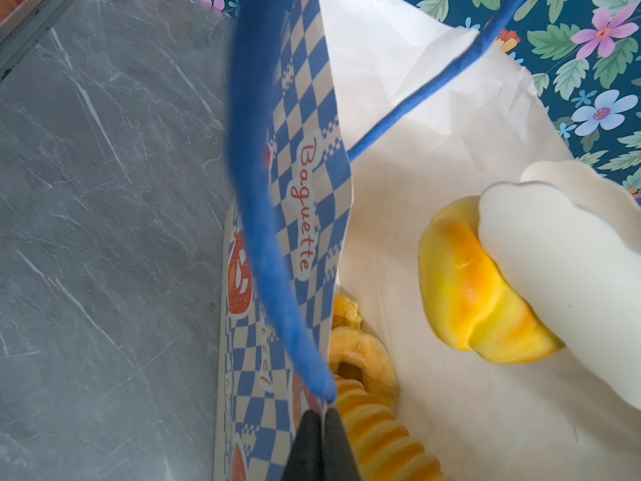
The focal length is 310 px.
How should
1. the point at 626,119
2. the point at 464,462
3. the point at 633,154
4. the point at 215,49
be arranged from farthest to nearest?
the point at 633,154 → the point at 626,119 → the point at 215,49 → the point at 464,462

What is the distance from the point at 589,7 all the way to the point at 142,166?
62.4 cm

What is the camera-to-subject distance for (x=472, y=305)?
0.390 ft

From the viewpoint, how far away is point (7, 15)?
1.337ft

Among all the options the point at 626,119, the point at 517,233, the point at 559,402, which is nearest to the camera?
the point at 517,233

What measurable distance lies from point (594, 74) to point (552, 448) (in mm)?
574

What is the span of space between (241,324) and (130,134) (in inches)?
12.69

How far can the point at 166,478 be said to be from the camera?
268 mm

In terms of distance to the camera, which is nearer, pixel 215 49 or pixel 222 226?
pixel 222 226

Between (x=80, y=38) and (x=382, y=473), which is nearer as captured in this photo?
(x=382, y=473)

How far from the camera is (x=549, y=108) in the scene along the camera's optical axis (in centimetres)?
55.8

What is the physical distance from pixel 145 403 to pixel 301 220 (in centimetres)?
26.9

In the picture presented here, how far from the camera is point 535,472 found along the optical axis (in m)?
0.183

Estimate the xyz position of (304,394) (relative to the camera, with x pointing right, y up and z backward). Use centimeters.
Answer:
(-0.5, -4.7, -9.9)

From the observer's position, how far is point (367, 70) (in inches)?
7.03

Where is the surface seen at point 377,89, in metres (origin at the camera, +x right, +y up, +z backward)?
(0.034, 0.086, -0.190)

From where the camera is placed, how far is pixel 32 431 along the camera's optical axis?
24.6 centimetres

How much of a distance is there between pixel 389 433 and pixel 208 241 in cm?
26.4

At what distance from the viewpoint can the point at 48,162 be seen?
324 mm

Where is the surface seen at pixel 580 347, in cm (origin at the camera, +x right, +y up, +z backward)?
(9.0, -3.5, -10.4)

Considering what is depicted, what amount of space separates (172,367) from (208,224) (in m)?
0.151

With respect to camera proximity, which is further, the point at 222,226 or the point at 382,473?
the point at 222,226

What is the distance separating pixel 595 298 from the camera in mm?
96
